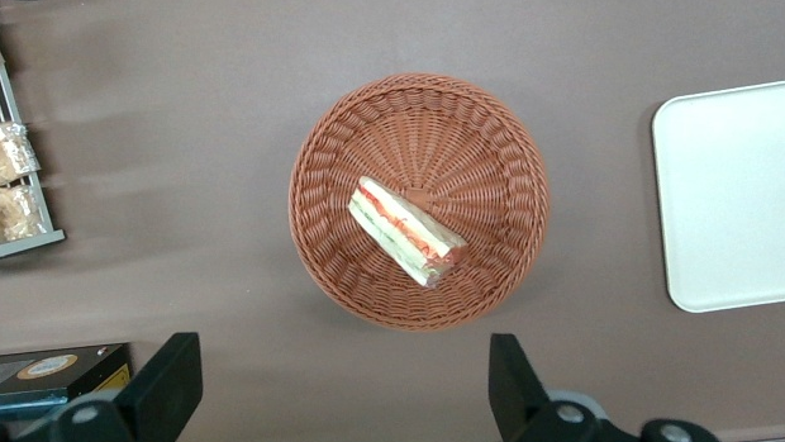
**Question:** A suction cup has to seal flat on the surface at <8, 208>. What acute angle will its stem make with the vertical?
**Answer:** Roughly 17°

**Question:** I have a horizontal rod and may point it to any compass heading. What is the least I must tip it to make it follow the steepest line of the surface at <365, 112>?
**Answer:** Roughly 56°

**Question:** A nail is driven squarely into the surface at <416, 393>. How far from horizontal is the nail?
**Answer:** Roughly 90°

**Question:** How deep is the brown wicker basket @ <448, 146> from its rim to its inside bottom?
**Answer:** Roughly 4.6 cm

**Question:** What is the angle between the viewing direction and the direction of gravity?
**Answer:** Roughly 10°

